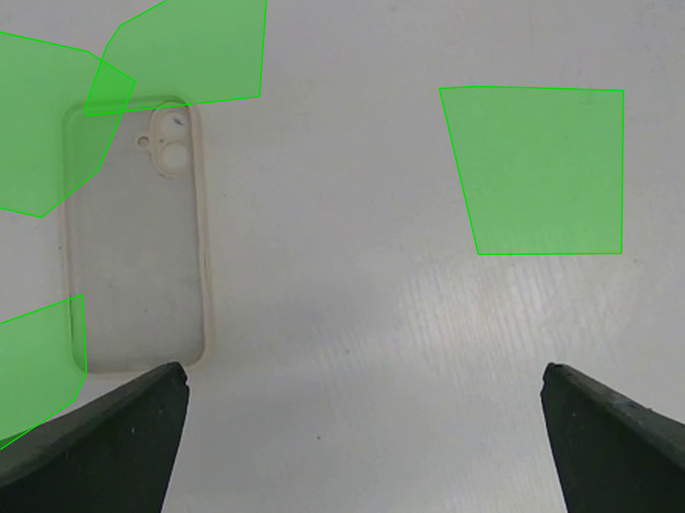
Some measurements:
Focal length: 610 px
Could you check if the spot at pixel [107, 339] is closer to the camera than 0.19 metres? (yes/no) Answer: No
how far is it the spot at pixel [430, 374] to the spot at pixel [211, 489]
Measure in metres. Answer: 0.13
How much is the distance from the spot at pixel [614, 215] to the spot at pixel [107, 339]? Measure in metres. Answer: 0.28
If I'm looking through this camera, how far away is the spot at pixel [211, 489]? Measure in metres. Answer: 0.31
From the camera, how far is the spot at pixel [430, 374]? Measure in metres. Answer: 0.32
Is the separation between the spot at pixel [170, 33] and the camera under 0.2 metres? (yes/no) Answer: No
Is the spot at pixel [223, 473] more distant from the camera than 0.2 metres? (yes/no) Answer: Yes
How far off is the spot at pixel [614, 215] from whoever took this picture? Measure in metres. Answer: 0.32
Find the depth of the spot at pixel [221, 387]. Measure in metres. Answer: 0.32
